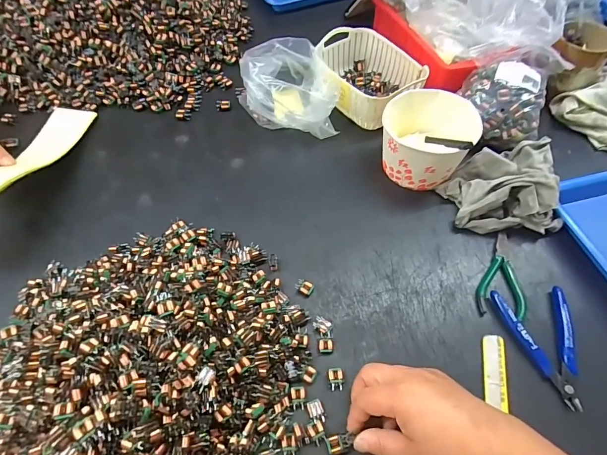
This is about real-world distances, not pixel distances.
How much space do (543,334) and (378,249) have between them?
19.4 centimetres

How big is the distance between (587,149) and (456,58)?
0.767 ft

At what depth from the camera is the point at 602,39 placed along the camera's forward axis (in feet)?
1.70

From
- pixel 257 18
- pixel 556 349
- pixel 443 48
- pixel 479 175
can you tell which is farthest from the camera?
pixel 257 18

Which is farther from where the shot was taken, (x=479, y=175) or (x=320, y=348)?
(x=479, y=175)

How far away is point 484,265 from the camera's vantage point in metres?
0.43

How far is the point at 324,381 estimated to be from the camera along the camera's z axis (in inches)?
14.19

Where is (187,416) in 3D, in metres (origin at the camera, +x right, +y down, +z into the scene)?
(-0.093, 0.151, 0.290)

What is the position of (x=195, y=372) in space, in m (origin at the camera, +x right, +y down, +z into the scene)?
(-0.090, 0.120, 0.300)

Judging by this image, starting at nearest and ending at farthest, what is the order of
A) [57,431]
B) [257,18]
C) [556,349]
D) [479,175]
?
1. [57,431]
2. [556,349]
3. [479,175]
4. [257,18]

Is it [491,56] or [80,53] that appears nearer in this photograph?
[491,56]

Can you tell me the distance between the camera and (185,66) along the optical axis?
24.09 inches

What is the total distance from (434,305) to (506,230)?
0.450 ft

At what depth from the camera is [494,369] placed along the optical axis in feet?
1.18

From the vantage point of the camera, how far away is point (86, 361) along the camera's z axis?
30.1cm

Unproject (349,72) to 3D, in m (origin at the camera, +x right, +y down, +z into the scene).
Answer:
(0.077, -0.259, 0.607)

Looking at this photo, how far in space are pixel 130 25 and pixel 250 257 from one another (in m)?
0.46

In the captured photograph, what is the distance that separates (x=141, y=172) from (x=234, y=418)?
353 mm

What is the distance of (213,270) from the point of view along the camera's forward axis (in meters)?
0.39

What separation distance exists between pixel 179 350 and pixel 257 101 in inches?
13.71

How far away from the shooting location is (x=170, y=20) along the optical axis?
600mm

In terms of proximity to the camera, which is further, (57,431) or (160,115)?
(160,115)

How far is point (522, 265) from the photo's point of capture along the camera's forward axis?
42.6 cm
